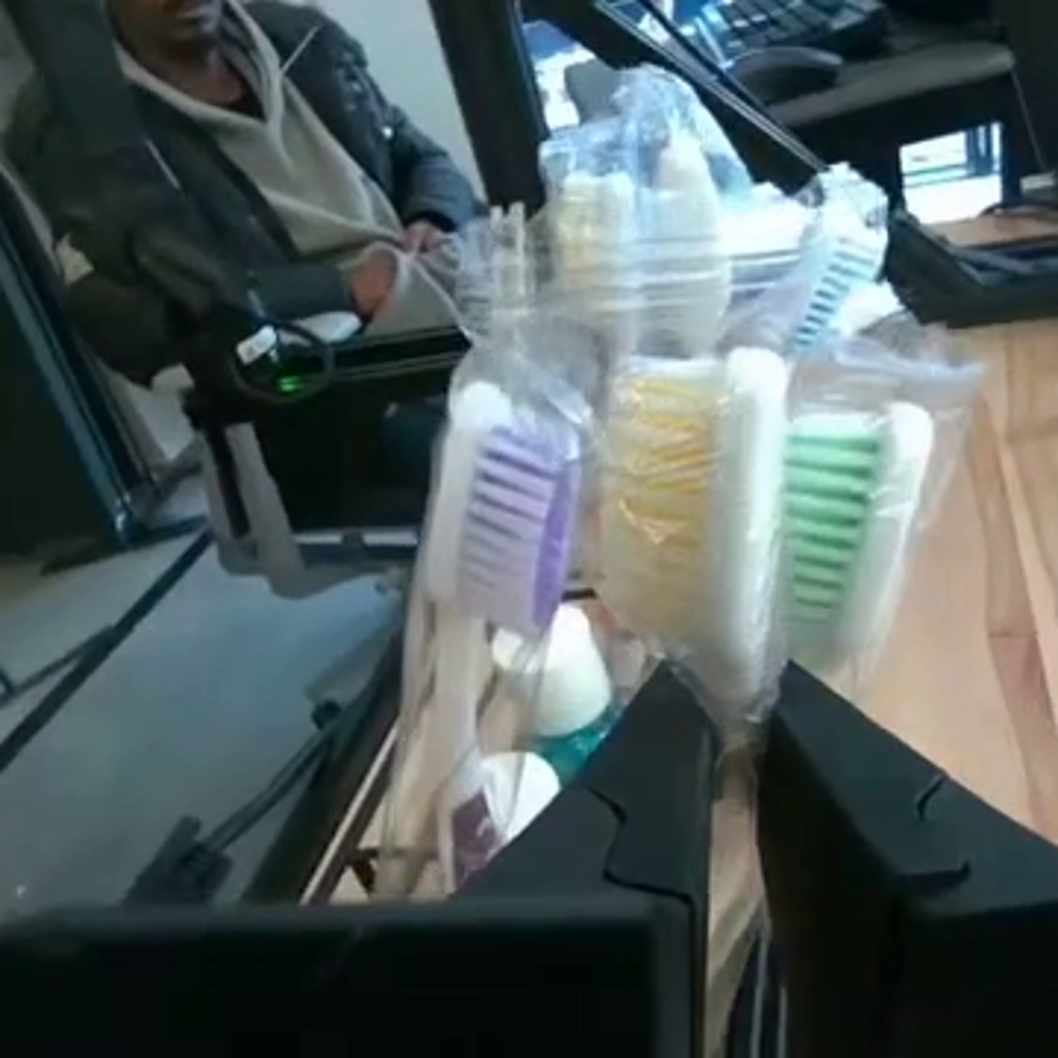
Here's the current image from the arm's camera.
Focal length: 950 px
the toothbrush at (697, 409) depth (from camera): 10 cm
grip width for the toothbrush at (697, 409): 2 cm
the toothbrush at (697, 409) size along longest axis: 3 cm
